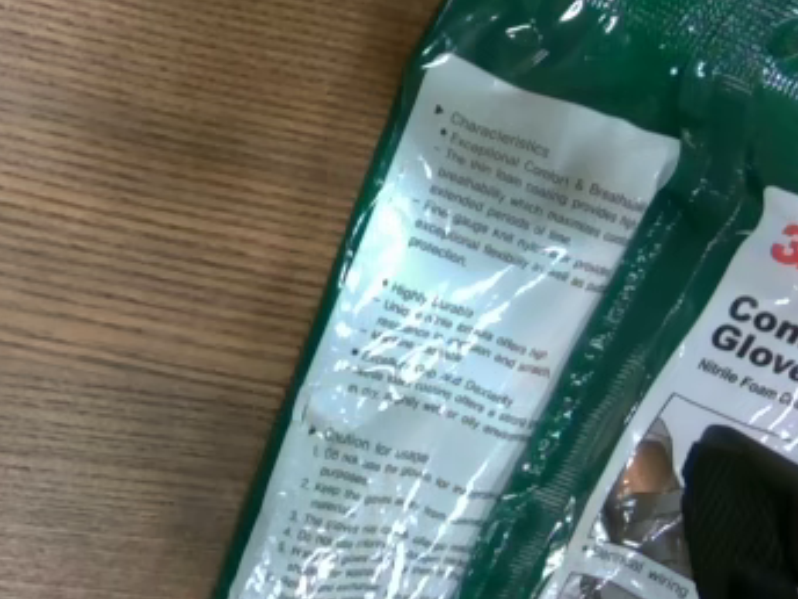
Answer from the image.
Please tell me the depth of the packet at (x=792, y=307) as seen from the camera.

15.3 centimeters from the camera.

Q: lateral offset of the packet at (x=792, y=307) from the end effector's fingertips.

It's 10.3 centimeters right.

